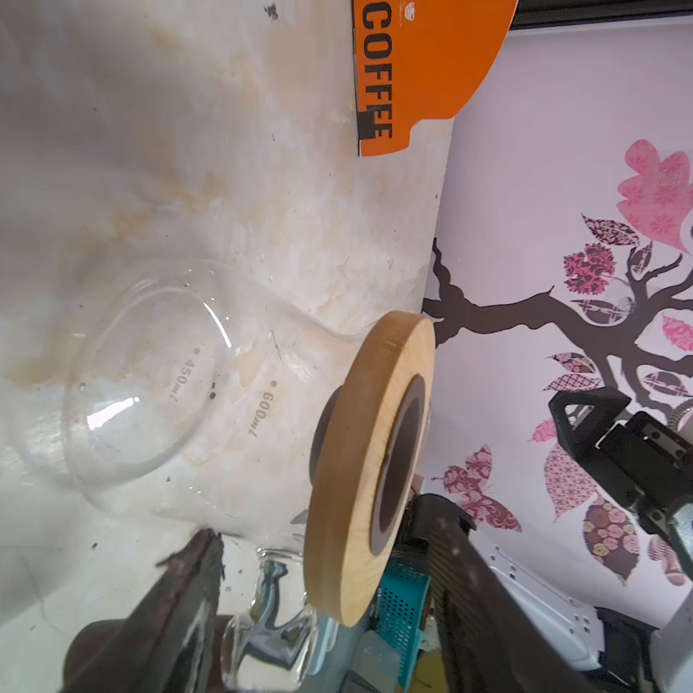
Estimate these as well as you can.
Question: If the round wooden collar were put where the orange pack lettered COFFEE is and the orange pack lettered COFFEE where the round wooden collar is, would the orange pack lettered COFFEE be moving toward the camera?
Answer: Yes.

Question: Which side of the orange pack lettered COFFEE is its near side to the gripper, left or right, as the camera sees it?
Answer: Left.

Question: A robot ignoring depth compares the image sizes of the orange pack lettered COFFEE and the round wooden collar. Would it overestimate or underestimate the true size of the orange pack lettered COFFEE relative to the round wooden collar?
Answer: Underestimate.

